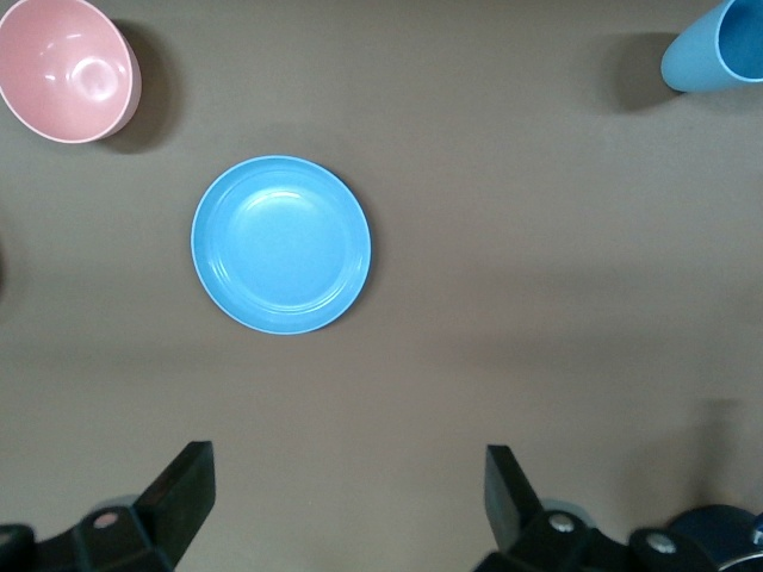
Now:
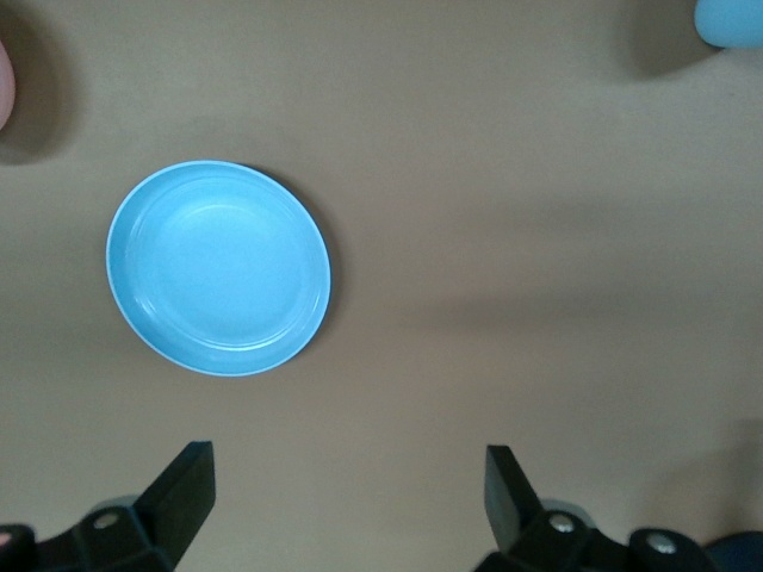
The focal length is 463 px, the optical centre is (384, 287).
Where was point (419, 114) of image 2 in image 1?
[447, 130]
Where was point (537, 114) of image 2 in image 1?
[539, 135]
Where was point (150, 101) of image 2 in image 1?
[239, 109]
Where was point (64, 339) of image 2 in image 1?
[144, 297]
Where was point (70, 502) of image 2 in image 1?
[129, 443]
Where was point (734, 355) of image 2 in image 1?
[700, 342]
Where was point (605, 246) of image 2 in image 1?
[592, 242]
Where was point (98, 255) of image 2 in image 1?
[182, 229]
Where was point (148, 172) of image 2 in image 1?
[230, 164]
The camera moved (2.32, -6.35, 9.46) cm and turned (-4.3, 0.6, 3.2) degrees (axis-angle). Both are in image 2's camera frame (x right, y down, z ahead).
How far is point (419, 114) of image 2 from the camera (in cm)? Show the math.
Same point in image 1: (447, 130)
Lens distortion: small
Corrected for the turn = (447, 130) rotated by (4.3, -0.6, -3.2) degrees = (434, 87)
Parallax in y = 87 − 114 = -27 px
Pixels from centre = 87 − 287 = -200 px
Depth = (focal length × move down − pixels from centre × move ahead) / parallax = (463 × (-6.35) − (-200) × 9.46) / (-27) = (-2940.05 − (-1892)) / (-27) = -1048.05 / (-27) = 38.8 cm
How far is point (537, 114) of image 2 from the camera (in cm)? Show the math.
Same point in image 1: (539, 135)
Lens distortion: small
Corrected for the turn = (539, 135) rotated by (4.3, -0.6, -3.2) degrees = (528, 87)
Parallax in y = 87 − 114 = -27 px
Pixels from centre = 87 − 287 = -200 px
Depth = (focal length × move down − pixels from centre × move ahead) / parallax = (463 × (-6.35) − (-200) × 9.46) / (-27) = (-2940.05 − (-1892)) / (-27) = -1048.05 / (-27) = 38.8 cm
